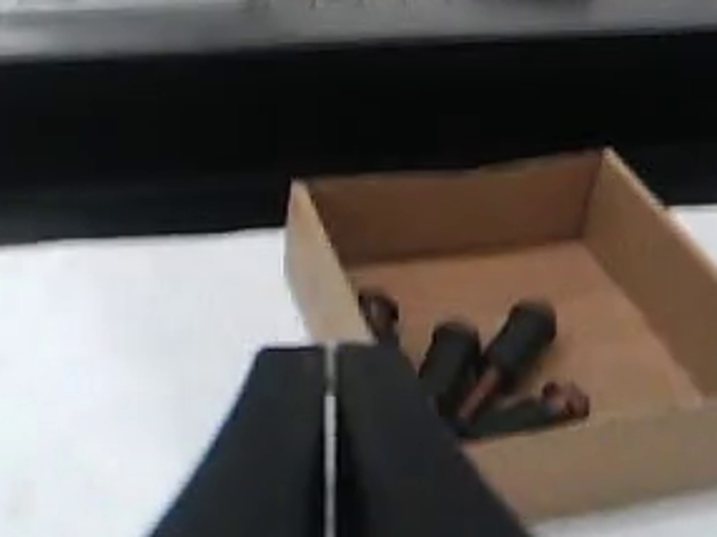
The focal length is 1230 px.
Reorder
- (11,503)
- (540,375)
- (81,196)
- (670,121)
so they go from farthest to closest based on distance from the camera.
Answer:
(670,121), (81,196), (540,375), (11,503)

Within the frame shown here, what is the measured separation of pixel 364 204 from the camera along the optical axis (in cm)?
51.9

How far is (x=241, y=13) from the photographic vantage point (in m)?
0.600

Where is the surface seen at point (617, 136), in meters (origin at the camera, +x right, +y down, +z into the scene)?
(0.139, -0.071, 0.664)

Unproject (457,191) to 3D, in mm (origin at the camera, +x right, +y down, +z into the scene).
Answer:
(42, -33, 529)

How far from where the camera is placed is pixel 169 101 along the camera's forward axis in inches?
22.97

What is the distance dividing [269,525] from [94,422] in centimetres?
38.3

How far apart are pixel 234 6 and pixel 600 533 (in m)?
0.307

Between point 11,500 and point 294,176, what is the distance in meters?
0.232

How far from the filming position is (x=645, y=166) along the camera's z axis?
2.101ft

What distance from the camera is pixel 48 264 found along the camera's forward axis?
52.0 centimetres

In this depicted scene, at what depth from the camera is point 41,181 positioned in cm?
58.2

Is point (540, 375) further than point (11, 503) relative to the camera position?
Yes

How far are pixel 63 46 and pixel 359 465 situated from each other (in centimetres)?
49.6

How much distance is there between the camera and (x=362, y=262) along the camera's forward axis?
53.9 cm

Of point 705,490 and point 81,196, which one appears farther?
point 81,196

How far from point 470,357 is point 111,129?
0.713ft

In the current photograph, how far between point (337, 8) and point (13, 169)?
177 millimetres

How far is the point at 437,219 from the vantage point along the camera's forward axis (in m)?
0.536

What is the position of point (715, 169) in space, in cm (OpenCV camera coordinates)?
(18.4, -5.2, 64.4)

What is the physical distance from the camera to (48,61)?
1.822 feet

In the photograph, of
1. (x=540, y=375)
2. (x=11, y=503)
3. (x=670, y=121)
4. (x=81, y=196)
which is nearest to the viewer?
(x=11, y=503)
